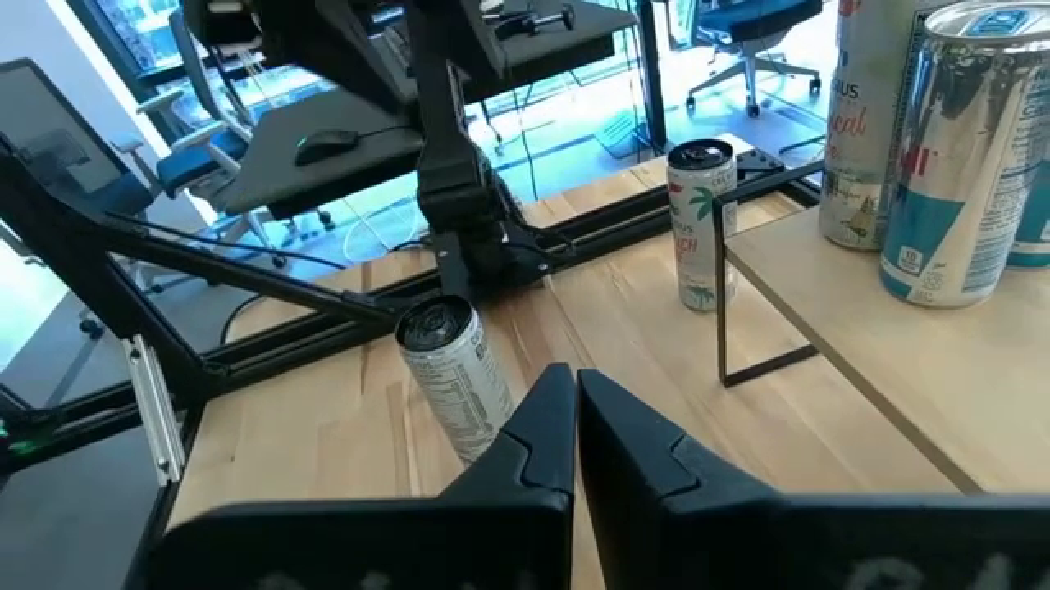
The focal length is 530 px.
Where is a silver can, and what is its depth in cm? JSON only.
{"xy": [438, 333], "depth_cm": 34.1}
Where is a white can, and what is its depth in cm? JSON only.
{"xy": [701, 161], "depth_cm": 44.1}
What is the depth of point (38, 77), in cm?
234.9
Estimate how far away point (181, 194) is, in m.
2.817
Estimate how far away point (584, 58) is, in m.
0.940
